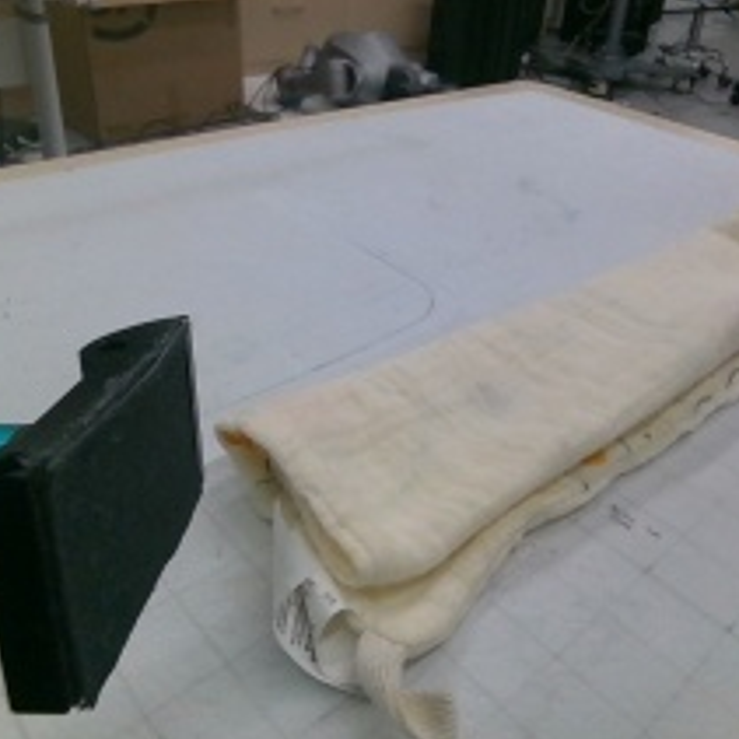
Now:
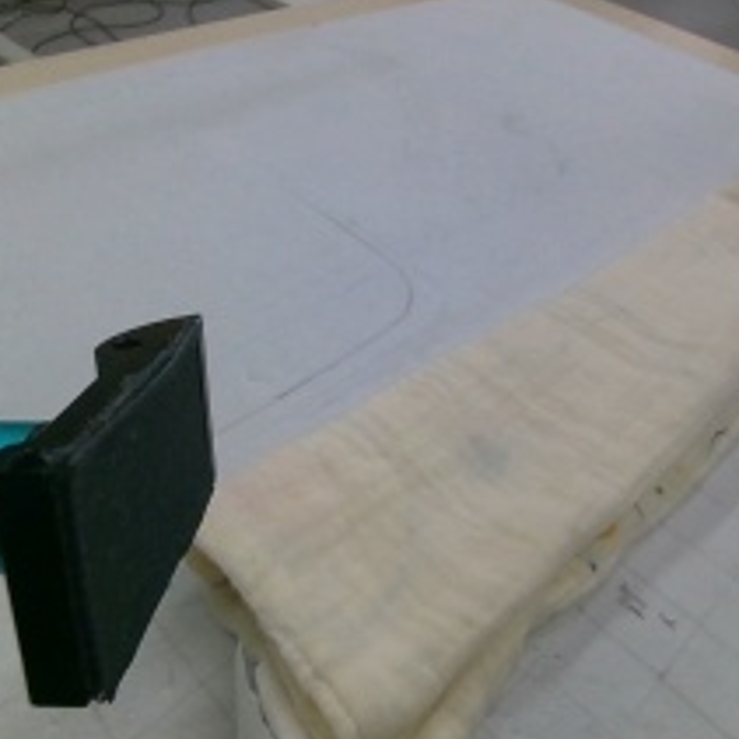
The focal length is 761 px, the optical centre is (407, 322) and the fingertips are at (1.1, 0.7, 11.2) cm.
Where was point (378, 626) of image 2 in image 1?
[393, 508]
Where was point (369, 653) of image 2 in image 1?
[385, 522]
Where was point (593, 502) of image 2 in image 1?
[583, 426]
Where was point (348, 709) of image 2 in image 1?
[365, 546]
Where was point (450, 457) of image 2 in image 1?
[459, 397]
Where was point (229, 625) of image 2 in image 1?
[268, 509]
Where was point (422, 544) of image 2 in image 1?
[433, 456]
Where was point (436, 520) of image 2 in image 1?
[445, 440]
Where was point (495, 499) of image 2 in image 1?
[497, 426]
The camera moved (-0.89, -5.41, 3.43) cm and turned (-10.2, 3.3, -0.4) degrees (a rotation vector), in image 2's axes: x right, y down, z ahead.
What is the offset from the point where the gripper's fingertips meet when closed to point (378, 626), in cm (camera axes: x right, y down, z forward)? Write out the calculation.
Same point in image 1: (393, 508)
Lens distortion: small
With the camera's turn undone = (393, 508) rotated by (10.2, -3.3, 0.4) degrees = (349, 369)
Shift in y = 369 - 626 = -257 px
Pixels from centre = 369 - 322 = 47 px
Depth = (focal length * move down - pixels from centre * move ahead) / shift = (761 * (-5.41) - 47 * 3.43) / (-257) = (-4117.01 - 161.21) / (-257) = -4278.22 / (-257) = 16.6 cm
Right of the camera = (x - centre x) * depth / focal length = (378 - 407) * 16.6 / 761 = -0.6 cm
Down from the camera = (y - centre y) * depth / focal length = (626 - 322) * 16.6 / 761 = 6.6 cm
From the fingertips = (right, down, depth) - fingertips = (-0.6, 6.6, 16.6) - (1.1, 0.7, 11.2) = (-1.7, 5.9, 5.4) cm
Would the fingertips close on that exact spot? no
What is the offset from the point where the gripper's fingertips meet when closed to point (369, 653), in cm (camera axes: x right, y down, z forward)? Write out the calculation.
Same point in image 1: (385, 522)
Lens distortion: small
With the camera's turn undone = (385, 522) rotated by (10.2, -3.3, 0.4) degrees = (341, 382)
Shift in y = 382 - 653 = -271 px
Pixels from centre = 382 - 322 = 60 px
Depth = (focal length * move down - pixels from centre * move ahead) / shift = (761 * (-5.41) - 60 * 3.43) / (-271) = (-4117.01 - 205.8) / (-271) = -4322.81 / (-271) = 16.0 cm
Right of the camera = (x - centre x) * depth / focal length = (369 - 407) * 16.0 / 761 = -0.8 cm
Down from the camera = (y - centre y) * depth / focal length = (653 - 322) * 16.0 / 761 = 7.0 cm
From the fingertips = (right, down, depth) - fingertips = (-0.8, 7.0, 16.0) - (1.1, 0.7, 11.2) = (-1.9, 6.3, 4.8) cm
Would the fingertips close on that exact spot? no
